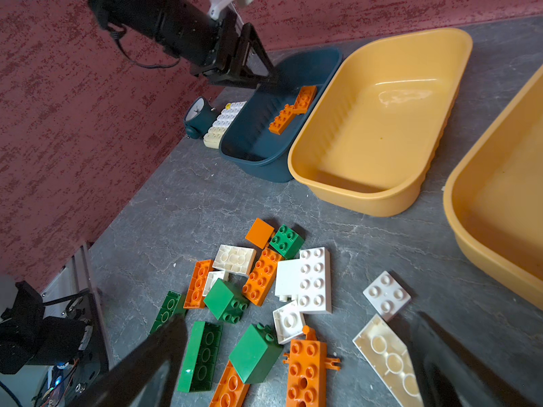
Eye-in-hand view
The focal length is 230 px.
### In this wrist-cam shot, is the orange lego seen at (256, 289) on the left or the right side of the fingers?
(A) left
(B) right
(A)

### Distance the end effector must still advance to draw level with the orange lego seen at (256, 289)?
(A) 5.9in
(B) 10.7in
(A)

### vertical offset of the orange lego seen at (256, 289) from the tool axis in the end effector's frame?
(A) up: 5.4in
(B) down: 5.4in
(B)

